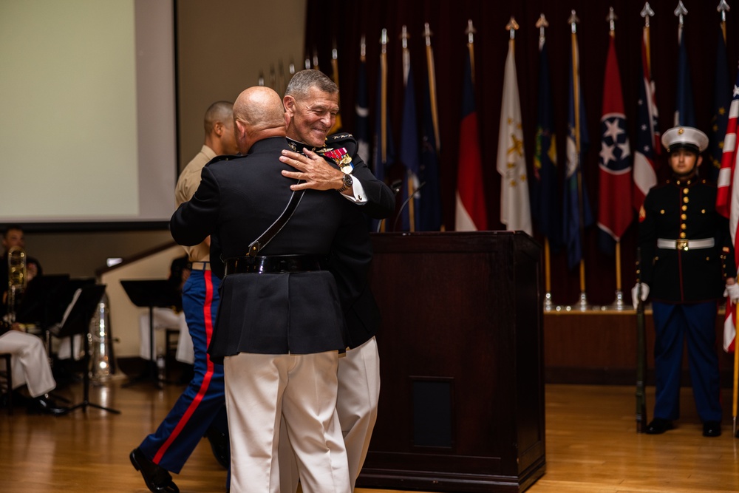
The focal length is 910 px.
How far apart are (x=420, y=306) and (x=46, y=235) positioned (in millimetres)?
5733

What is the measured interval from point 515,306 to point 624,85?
4153 millimetres

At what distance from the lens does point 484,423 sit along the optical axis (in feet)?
11.3

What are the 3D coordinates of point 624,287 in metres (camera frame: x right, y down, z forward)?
(1.98, 0.32, 7.03)

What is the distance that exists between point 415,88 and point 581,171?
1.63 m

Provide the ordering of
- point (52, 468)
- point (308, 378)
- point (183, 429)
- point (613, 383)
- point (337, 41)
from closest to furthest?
point (308, 378), point (183, 429), point (52, 468), point (613, 383), point (337, 41)

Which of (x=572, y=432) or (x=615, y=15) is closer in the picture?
(x=572, y=432)

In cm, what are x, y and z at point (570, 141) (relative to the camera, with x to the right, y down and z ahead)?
(154, -80, 694)

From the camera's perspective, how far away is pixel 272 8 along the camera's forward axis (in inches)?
345

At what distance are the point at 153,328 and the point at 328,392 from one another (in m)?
5.09

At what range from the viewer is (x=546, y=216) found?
7.07m

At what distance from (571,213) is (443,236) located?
370 centimetres

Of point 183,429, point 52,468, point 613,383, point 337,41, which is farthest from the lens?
point 337,41

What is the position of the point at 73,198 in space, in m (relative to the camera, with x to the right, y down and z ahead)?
(-2.27, -0.37, 6.96)

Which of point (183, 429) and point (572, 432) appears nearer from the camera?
point (183, 429)

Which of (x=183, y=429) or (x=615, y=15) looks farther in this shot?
(x=615, y=15)

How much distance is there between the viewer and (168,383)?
23.6ft

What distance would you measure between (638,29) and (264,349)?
5.59 metres

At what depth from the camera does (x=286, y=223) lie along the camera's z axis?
7.68ft

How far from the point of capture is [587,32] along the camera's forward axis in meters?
7.13

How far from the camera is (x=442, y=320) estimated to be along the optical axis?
11.5 feet

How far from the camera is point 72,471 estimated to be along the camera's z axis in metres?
4.05

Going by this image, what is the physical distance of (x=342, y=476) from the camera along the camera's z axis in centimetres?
239
